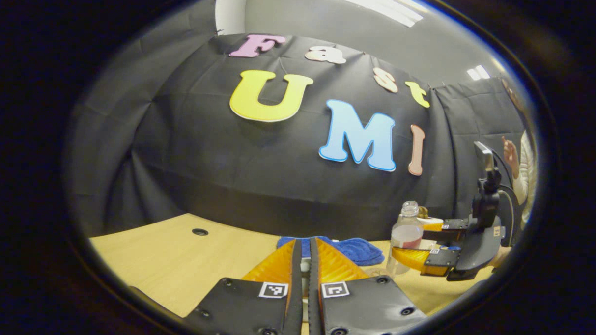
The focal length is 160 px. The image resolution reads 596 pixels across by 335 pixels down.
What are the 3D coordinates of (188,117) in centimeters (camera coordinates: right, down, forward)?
(-49.3, -25.7, 55.1)

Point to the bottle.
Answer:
[405,235]

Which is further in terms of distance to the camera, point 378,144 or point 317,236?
point 378,144

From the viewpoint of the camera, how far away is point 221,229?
0.526m

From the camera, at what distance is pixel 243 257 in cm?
36.0

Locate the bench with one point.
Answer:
(186, 265)

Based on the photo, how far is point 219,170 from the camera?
1.844ft

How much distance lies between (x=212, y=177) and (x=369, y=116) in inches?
31.97

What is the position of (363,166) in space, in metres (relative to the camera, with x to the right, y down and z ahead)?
(0.301, -0.005, 0.675)

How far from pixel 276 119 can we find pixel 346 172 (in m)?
0.393

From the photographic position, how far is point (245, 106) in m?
0.612

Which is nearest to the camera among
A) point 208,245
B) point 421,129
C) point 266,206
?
point 208,245

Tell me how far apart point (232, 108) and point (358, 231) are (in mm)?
849

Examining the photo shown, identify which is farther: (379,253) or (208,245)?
(379,253)

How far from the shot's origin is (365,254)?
0.422 m

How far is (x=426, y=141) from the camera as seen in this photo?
30.62 inches

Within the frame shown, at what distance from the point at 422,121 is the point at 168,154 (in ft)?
4.989

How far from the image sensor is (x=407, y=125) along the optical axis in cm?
77.0

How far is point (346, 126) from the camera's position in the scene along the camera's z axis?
68.1cm
